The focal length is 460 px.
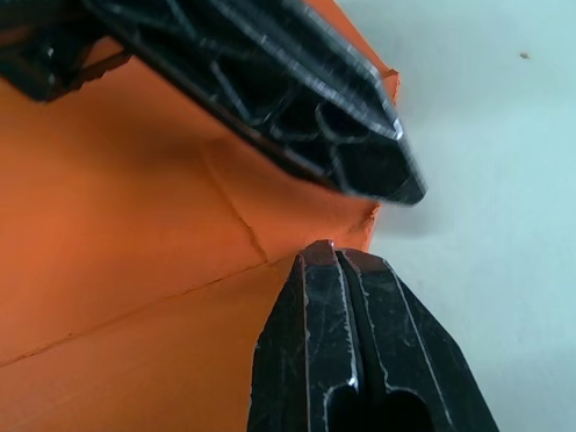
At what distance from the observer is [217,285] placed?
0.344 feet

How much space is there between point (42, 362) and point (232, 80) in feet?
0.223

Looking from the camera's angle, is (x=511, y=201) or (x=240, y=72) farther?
(x=511, y=201)

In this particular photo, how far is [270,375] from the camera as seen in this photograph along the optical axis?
6.3 cm

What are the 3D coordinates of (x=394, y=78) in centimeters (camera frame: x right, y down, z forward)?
(3.6, -4.6, 15.0)

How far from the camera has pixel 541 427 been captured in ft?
0.322

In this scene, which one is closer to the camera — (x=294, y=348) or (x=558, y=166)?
(x=294, y=348)

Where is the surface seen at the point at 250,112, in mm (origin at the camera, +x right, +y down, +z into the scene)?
(-7, -20, 90)

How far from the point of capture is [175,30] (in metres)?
0.081

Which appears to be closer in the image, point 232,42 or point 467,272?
point 232,42

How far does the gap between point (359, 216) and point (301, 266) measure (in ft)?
0.143

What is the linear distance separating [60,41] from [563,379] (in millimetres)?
132

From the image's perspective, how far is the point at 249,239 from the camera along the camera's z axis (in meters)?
0.114

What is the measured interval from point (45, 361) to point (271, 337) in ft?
0.173

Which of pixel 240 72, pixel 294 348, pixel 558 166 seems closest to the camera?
pixel 294 348

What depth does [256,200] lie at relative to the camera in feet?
0.391

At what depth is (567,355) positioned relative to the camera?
108mm

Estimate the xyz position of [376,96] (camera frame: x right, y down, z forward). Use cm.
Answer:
(1.8, -2.4, 9.2)

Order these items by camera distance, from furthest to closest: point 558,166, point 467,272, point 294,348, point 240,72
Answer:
point 558,166, point 467,272, point 240,72, point 294,348

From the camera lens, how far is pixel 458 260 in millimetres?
118

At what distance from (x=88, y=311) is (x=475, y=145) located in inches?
4.64

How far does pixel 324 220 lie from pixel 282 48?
0.051 m

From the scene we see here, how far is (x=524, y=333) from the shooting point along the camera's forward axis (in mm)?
110
